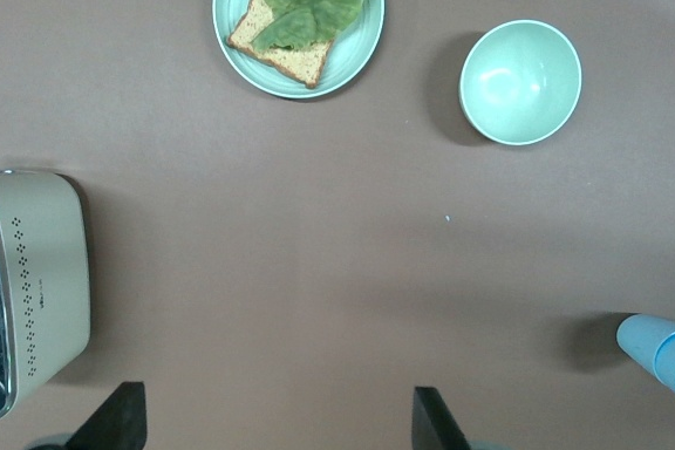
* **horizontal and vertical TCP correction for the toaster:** left by 27.7 cm; up by 2.0 cm
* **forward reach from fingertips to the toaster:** 27.0 cm
